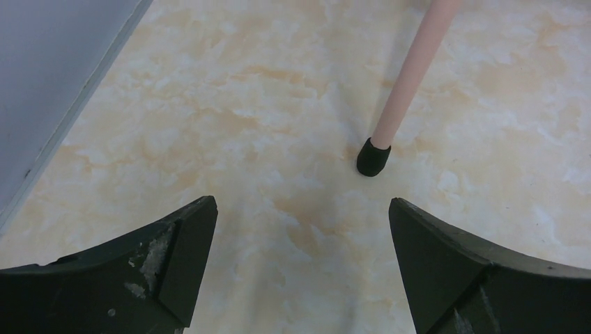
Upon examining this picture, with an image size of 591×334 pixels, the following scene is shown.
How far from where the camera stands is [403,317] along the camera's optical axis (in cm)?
18.7

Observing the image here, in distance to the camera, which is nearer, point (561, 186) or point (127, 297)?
point (127, 297)

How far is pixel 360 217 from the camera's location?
211mm

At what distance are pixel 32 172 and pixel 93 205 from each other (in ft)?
0.227

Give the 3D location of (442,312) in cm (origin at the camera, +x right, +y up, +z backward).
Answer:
(4.4, -4.5, -9.3)

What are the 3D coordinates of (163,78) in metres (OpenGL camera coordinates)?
(-0.120, 0.077, -0.263)

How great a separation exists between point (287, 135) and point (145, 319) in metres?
0.171

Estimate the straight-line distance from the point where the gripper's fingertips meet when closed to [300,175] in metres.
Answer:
0.076

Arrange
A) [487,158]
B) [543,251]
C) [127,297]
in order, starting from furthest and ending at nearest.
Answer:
[487,158], [543,251], [127,297]

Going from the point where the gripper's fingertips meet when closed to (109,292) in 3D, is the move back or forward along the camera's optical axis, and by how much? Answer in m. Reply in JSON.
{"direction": "back", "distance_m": 0.081}

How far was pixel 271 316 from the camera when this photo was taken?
0.190 metres

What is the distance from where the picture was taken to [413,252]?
0.117 m

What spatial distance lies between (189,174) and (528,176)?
251 millimetres

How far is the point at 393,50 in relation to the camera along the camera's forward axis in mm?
264

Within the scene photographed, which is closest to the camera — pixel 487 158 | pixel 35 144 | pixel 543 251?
pixel 543 251

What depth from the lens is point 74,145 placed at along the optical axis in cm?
24.2

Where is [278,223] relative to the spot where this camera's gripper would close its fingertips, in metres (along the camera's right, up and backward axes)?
(-0.015, -0.020, -0.063)

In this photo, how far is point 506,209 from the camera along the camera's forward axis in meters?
0.208

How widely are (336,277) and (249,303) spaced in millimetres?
59

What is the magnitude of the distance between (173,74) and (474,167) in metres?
0.259

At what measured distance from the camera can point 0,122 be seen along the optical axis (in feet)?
0.816

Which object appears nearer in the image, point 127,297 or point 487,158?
point 127,297

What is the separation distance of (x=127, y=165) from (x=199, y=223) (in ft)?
0.473

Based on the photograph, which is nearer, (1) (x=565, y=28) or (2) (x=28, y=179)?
(2) (x=28, y=179)

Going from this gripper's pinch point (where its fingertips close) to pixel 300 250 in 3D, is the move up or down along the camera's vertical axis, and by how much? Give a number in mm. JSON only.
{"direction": "down", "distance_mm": 38}

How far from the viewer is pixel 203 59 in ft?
0.882

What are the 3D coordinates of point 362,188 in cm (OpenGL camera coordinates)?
(4.5, -1.5, -21.8)
